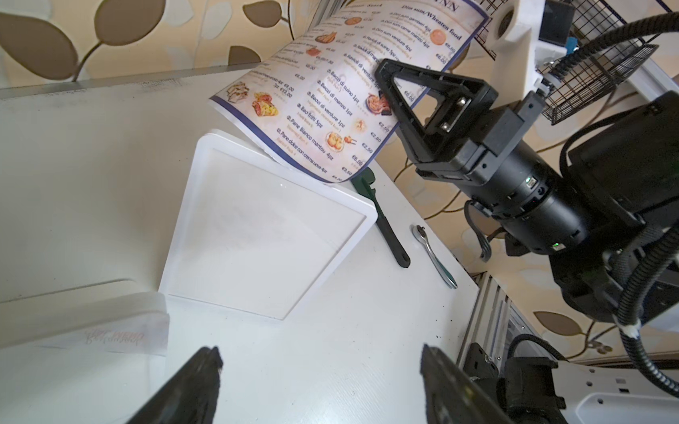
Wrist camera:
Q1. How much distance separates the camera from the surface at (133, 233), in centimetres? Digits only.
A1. 32

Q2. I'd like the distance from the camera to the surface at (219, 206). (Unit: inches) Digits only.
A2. 9

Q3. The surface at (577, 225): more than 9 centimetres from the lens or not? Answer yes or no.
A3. yes

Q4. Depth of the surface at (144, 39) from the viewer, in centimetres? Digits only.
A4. 41

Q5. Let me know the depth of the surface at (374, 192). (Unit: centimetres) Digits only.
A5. 59

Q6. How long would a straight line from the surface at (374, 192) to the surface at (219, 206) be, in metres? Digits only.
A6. 0.40

